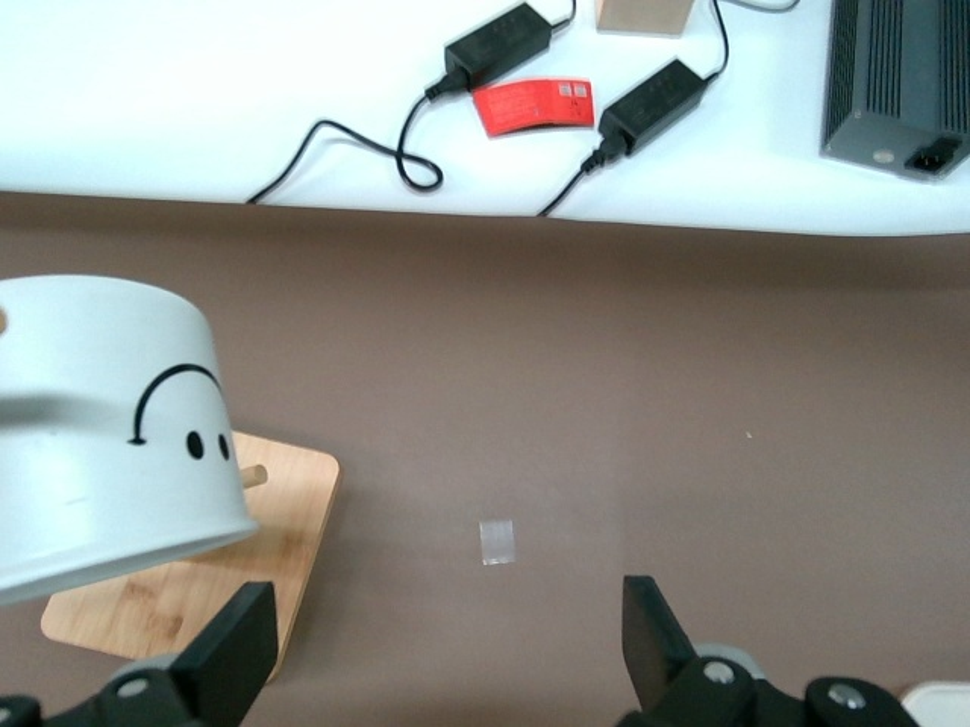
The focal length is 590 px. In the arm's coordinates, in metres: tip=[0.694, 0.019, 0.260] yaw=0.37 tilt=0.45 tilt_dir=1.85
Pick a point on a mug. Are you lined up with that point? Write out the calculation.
Mug: pixel (105, 441)
Where the gripper would land: (462, 591)
Gap right in the picture: about -0.097 m
Gap up in the picture: about 0.041 m
Picture right, in the arm's axes = (cos(yaw), sin(yaw)) = (cos(0.37), sin(0.37)) = (0.932, 0.362)
Picture up, in the arm's axes = (-sin(yaw), cos(yaw)) = (-0.362, 0.932)
Move = gap right * picture right + gap up * picture up = -0.097 * (0.932, 0.362) + 0.041 * (-0.362, 0.932) = (-0.105, 0.003) m
New position = tip + move = (0.694, 0.019) + (-0.105, 0.003) = (0.589, 0.022) m
Distance to move = sqrt((-0.105)^2 + 0.003^2) = 0.105 m
Lined up (within 0.02 m)? 0.105 >= 0.02, so no
